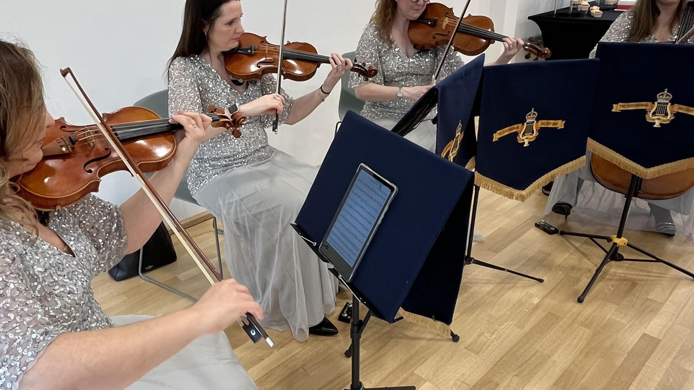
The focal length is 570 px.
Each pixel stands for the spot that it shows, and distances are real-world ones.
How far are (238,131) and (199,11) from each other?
46 centimetres

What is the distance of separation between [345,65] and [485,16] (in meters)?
2.03

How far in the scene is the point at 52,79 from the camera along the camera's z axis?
7.24 feet

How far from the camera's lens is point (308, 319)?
82.5 inches

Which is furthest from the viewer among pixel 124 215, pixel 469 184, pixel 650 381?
pixel 650 381

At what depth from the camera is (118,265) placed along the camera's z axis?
7.98 ft

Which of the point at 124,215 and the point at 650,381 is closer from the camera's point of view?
the point at 124,215

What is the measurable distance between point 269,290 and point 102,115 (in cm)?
83

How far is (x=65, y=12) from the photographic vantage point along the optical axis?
2147mm

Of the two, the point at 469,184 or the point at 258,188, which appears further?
the point at 258,188

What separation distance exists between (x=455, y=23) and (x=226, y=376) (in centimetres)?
182

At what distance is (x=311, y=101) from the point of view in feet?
7.24

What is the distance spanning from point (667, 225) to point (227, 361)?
2.28 meters

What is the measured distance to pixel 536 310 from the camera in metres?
2.20

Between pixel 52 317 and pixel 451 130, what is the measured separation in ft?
3.89

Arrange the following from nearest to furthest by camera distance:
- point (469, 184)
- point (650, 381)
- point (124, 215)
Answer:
point (469, 184), point (124, 215), point (650, 381)

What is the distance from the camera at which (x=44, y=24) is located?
83.2 inches

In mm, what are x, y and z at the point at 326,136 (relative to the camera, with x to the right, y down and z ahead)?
(-115, -335, 3326)

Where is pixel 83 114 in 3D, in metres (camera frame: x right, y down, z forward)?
(-1.01, -0.31, 2.27)

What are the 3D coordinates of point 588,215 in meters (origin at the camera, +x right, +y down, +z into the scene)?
(1.25, 0.10, 2.90)

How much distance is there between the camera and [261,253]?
2.04 metres

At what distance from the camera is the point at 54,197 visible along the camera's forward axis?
118 cm

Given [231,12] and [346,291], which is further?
[346,291]
